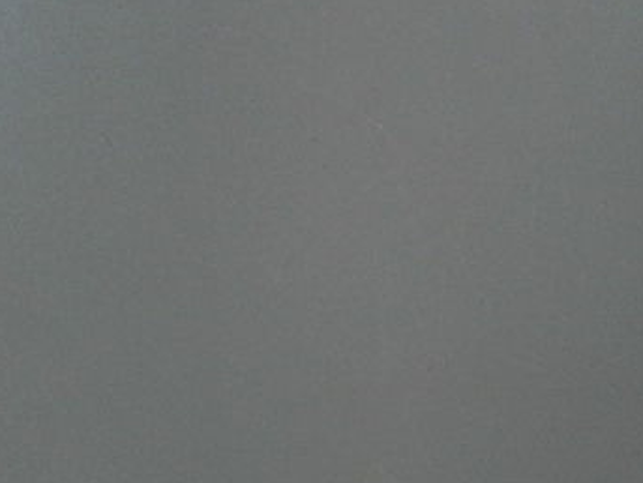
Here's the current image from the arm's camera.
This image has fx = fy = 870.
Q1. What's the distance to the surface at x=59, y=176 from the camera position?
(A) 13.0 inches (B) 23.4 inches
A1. A

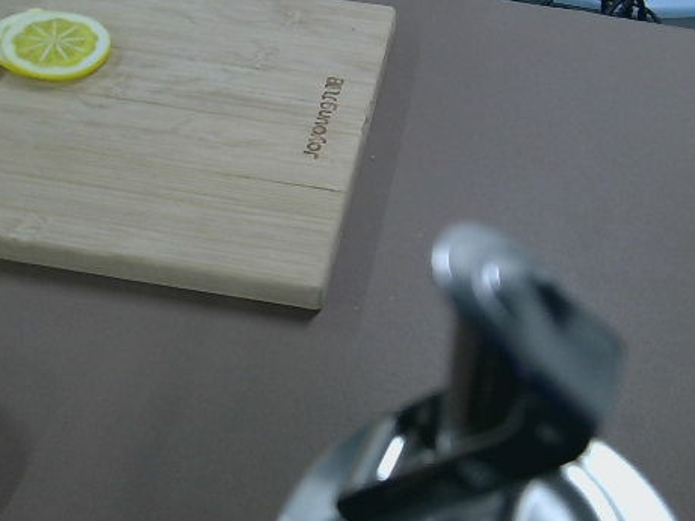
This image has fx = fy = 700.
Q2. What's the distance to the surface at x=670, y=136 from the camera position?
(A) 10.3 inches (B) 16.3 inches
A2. B

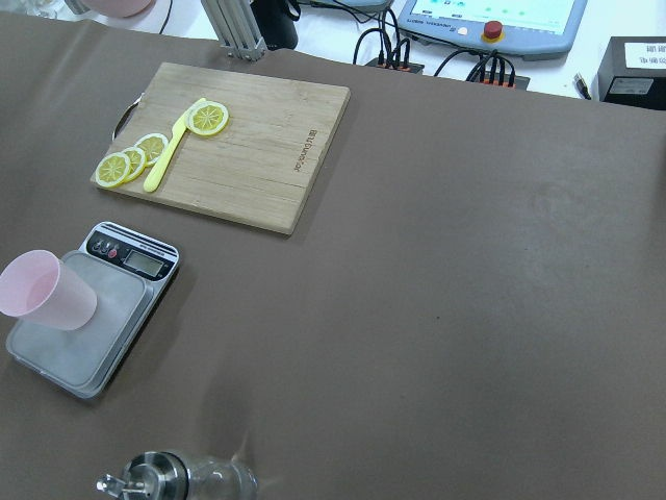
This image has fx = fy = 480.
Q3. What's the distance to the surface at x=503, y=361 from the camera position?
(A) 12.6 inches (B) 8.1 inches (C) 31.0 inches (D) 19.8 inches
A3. D

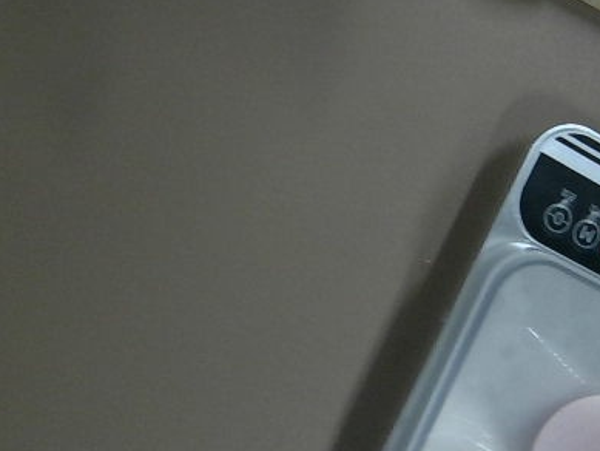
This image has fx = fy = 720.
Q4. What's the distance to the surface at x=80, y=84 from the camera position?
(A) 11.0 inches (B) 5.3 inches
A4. A

